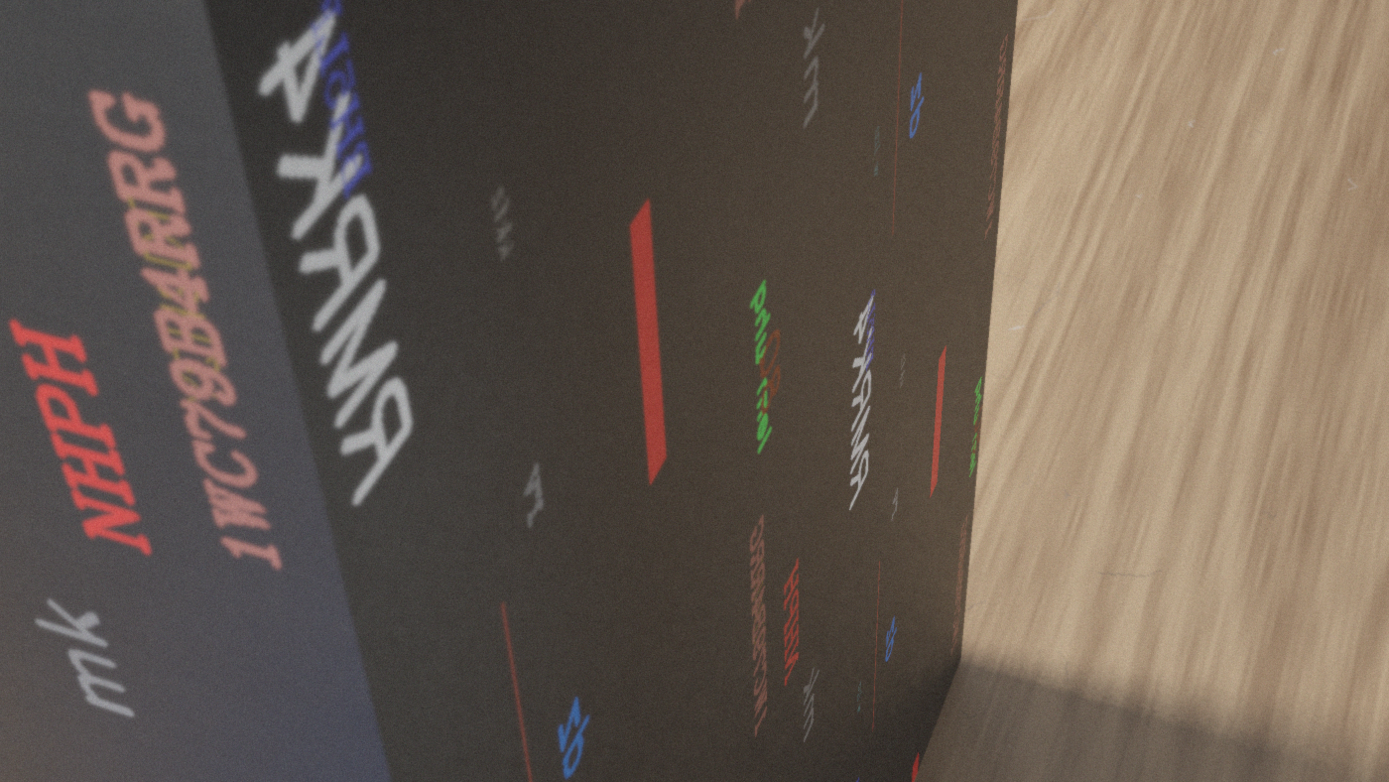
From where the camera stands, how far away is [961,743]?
395mm

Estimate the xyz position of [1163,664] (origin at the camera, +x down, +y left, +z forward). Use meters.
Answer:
(0.057, -0.097, 0.408)

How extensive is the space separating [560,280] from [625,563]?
0.040 meters

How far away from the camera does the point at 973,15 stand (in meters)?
0.274

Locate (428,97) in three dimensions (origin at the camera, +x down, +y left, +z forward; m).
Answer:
(-0.019, 0.017, 0.125)

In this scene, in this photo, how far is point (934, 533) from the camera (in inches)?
13.48

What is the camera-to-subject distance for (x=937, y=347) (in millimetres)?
305

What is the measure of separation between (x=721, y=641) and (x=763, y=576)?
0.045ft

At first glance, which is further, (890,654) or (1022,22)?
(1022,22)

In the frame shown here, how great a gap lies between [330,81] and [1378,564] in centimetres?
35.9

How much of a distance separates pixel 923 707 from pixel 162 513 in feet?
0.859

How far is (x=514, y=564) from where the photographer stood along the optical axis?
0.158m

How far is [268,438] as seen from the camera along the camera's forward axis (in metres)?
0.122

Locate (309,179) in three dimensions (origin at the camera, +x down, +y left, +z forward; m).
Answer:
(-0.012, 0.022, 0.114)

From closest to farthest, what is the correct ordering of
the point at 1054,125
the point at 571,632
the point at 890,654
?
the point at 571,632, the point at 890,654, the point at 1054,125

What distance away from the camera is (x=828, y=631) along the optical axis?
0.915 ft

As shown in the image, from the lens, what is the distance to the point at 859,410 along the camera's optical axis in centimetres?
26.4

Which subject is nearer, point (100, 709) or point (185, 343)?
point (185, 343)

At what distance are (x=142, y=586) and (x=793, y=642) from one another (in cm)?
13.1

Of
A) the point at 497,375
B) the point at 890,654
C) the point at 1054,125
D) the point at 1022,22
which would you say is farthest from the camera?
the point at 1022,22

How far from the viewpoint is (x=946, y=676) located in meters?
0.395

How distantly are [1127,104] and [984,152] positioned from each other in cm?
26.3
